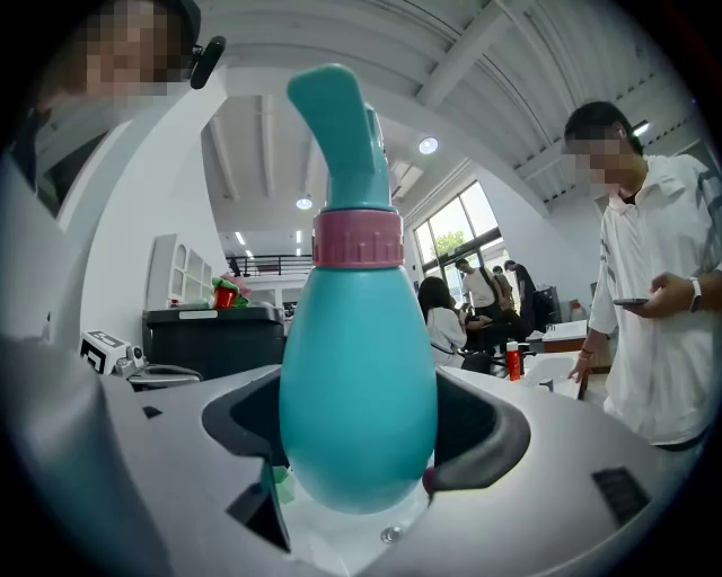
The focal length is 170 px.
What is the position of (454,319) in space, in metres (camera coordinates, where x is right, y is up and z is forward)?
(0.604, -0.217, 1.024)

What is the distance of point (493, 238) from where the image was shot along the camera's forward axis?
3.84 metres

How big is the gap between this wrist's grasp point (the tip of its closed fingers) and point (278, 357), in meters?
0.58

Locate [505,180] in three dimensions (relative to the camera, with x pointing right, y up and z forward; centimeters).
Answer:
(186.9, 137.1, 159.6)

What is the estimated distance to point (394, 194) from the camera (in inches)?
214.85

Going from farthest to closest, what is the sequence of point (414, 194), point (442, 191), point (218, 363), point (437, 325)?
point (414, 194), point (442, 191), point (437, 325), point (218, 363)

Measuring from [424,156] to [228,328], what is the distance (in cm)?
614.3

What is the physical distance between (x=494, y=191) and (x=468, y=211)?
1115 mm

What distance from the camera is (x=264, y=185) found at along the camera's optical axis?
5057 mm

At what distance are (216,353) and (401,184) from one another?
605.4cm

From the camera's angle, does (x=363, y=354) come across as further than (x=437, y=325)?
No

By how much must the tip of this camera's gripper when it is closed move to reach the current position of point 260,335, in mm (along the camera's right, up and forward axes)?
(-347, -118, 424)

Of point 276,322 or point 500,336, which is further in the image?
point 500,336

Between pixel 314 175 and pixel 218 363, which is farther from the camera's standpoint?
pixel 314 175

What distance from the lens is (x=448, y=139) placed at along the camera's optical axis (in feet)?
3.81

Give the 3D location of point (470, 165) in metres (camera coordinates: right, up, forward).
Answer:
(3.142, 3.497, 3.780)

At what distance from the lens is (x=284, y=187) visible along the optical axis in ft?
17.67

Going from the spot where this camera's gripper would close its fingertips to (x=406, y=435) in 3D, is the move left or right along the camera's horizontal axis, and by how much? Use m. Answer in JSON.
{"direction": "right", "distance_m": 0.023}

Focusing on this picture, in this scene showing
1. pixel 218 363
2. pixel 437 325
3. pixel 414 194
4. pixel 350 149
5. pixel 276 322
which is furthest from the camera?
pixel 414 194

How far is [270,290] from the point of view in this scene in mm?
5689

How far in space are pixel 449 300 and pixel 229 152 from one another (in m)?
6.75

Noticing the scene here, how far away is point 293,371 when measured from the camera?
0.185 ft

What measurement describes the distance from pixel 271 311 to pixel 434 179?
5.97 metres

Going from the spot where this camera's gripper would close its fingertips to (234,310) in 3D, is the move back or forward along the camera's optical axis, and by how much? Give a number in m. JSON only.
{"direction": "forward", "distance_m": 0.341}

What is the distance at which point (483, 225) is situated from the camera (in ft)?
13.41

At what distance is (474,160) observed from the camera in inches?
53.84

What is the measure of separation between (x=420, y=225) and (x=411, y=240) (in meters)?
0.69
